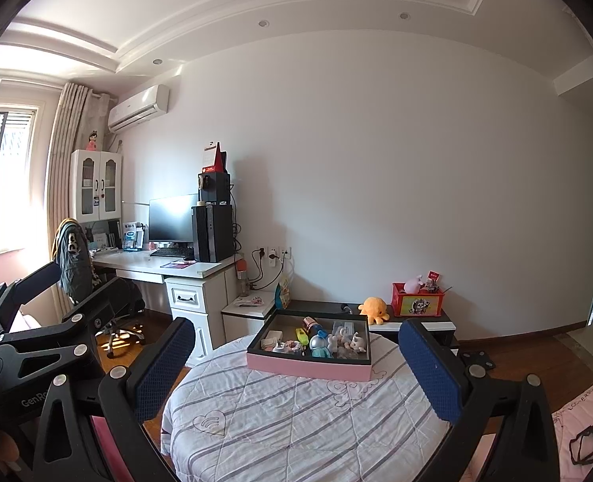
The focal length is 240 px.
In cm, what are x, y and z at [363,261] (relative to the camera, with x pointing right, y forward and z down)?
(45.9, 163.6, 14.0)

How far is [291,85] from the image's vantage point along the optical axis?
1.604 meters

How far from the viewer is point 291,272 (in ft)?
5.739

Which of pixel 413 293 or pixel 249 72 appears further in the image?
pixel 249 72

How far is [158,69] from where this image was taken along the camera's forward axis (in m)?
1.740

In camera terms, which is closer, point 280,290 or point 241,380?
point 241,380

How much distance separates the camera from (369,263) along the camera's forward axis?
162.9 cm

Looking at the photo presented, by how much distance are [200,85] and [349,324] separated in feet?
7.277

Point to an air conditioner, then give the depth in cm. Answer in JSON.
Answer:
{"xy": [139, 108], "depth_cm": 171.6}

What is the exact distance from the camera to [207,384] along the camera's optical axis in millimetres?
435

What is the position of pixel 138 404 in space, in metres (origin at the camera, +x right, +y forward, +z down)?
(-0.058, 0.060, 0.059)

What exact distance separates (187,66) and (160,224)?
5.170ft

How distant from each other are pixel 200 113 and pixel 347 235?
5.195ft

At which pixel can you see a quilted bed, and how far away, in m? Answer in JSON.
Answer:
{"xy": [299, 422], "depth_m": 0.347}

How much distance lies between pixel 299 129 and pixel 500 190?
5.297ft

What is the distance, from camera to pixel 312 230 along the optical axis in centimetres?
168.6

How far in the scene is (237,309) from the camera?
4.897 feet

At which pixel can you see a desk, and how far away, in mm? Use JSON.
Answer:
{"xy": [156, 263], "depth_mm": 1492}

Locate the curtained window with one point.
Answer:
[6, 177]

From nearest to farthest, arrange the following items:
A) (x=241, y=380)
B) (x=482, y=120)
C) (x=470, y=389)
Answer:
(x=470, y=389) < (x=241, y=380) < (x=482, y=120)

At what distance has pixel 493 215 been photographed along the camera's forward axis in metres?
1.385
